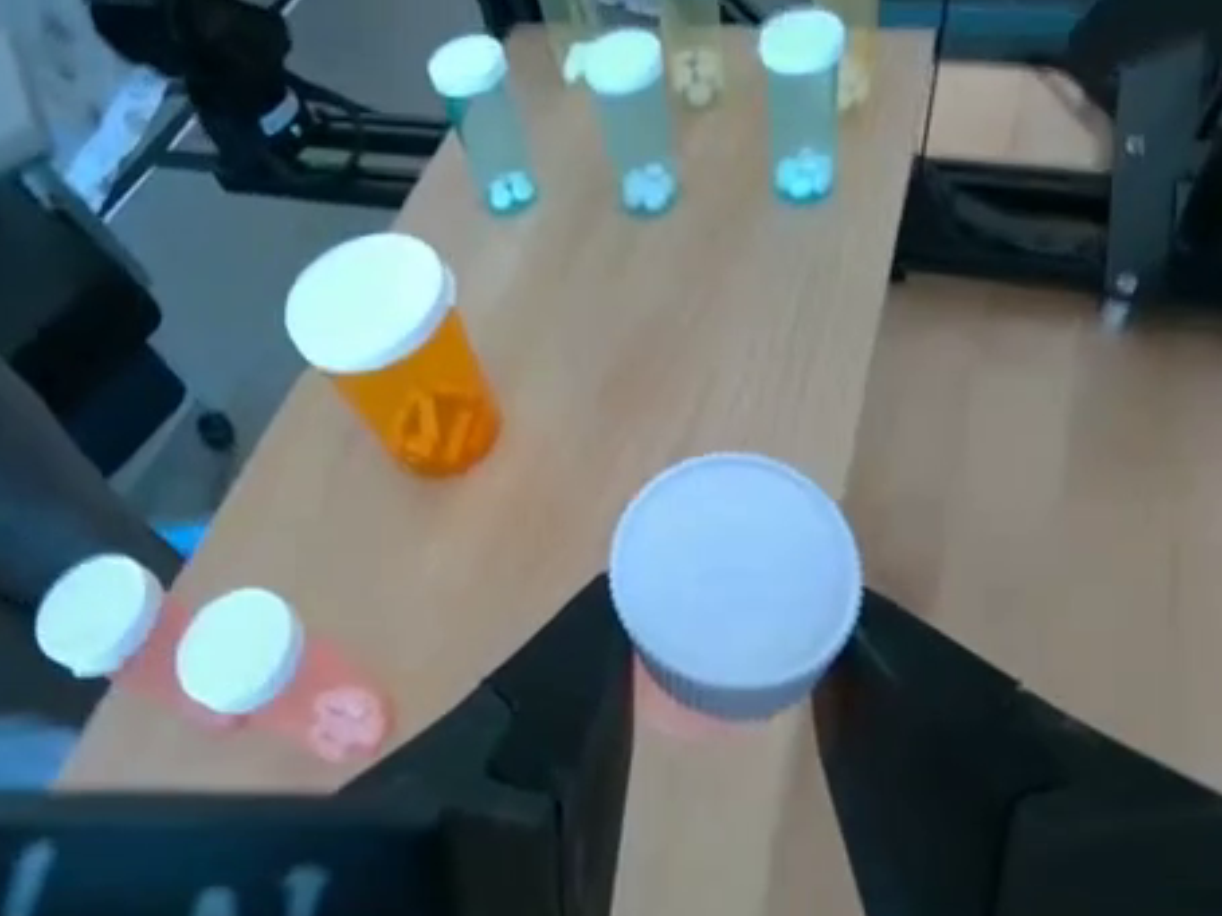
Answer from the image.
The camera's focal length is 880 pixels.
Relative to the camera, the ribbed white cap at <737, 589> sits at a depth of 3 inches.
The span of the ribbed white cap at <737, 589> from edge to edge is 1 inch.
